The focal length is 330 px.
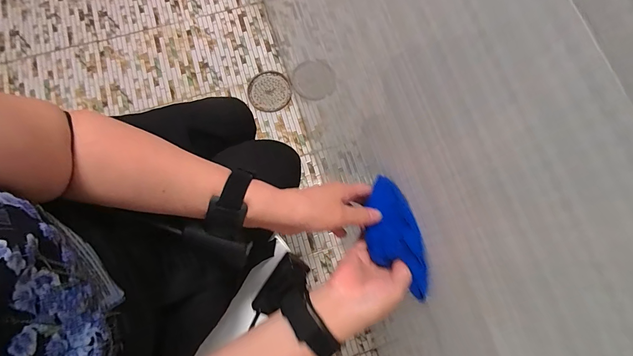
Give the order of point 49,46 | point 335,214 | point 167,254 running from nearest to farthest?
point 335,214, point 167,254, point 49,46

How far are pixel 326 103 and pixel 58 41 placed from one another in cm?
101.8

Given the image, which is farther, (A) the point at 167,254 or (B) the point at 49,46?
(B) the point at 49,46

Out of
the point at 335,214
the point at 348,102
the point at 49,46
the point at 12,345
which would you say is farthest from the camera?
the point at 49,46

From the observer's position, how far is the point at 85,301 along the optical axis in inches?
8.75

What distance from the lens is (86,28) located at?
1205 millimetres

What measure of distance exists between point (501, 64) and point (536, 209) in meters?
0.10

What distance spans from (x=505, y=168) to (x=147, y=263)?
1.199ft

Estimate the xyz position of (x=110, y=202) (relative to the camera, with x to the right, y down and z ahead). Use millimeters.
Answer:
(-194, 23, 311)

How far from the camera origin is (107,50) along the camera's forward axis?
3.900 feet

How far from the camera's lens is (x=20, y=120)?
0.762 ft

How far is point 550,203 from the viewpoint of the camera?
0.20 metres

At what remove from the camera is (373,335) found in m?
0.92

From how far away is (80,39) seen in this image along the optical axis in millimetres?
1195

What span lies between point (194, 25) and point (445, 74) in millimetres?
1186

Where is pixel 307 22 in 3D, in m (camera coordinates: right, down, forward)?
(-0.031, -0.565, 1.205)

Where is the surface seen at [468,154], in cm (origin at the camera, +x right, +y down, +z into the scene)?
(12.6, -1.9, 27.4)

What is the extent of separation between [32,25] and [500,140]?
1.64 metres

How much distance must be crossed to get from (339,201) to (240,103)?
0.39 meters

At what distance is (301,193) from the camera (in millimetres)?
331

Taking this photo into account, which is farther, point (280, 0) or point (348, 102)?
point (280, 0)

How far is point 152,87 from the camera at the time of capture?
115.2cm

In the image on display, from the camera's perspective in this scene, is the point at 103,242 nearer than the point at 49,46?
Yes
